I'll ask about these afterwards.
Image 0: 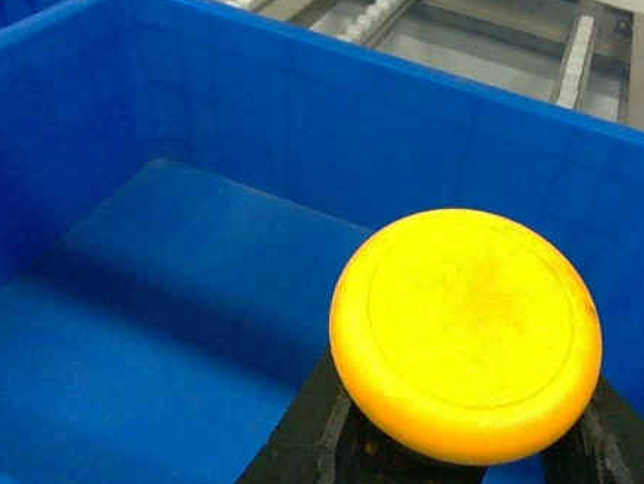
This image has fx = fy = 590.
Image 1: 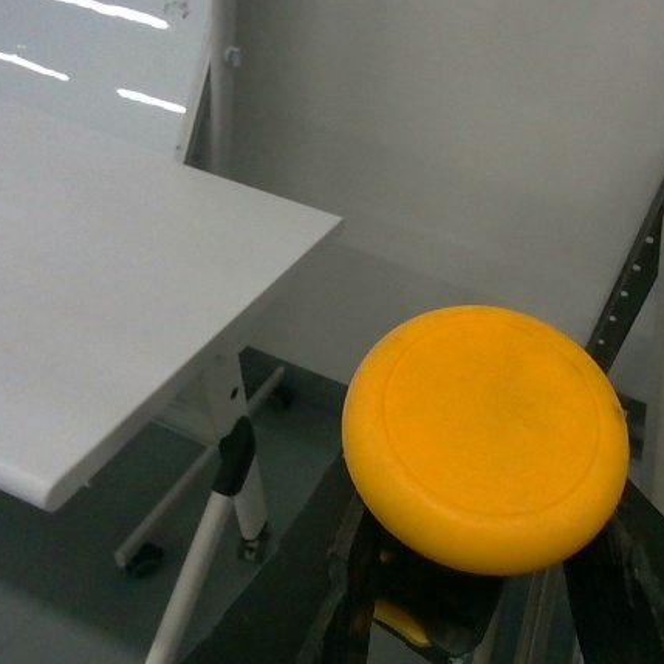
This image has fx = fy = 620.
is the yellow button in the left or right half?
right
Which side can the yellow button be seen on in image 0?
right
